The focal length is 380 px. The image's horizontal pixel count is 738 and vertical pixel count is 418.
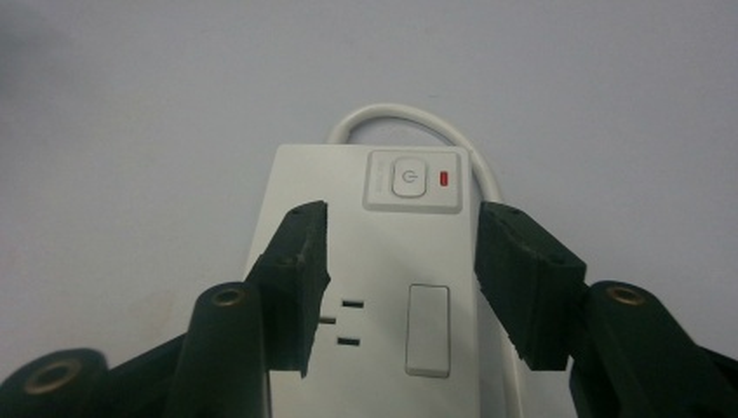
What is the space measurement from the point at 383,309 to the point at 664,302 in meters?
0.110

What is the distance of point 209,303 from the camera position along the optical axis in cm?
6.7

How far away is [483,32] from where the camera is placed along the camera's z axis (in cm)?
23.0

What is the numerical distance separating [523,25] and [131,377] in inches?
10.08

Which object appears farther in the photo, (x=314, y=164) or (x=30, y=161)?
(x=30, y=161)

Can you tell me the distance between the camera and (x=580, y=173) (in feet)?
0.578

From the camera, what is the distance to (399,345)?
12.4 cm

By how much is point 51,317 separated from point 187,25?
203mm

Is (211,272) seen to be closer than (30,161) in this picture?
Yes

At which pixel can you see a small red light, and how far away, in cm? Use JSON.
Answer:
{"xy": [446, 180], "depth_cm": 15.1}

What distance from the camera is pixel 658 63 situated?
203mm

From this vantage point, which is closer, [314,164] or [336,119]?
[314,164]

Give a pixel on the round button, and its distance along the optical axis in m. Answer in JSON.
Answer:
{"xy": [406, 180], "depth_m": 0.153}

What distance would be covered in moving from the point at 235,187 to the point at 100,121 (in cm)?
10.9

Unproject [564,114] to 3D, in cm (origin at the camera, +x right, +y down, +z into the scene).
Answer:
(10.1, -4.9, 19.4)

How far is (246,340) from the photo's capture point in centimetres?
5.9

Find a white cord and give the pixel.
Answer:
(409, 112)

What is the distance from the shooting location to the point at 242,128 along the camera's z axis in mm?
212

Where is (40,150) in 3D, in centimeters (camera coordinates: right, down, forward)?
(-19.1, -3.4, 21.9)

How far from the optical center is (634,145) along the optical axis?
7.10 inches
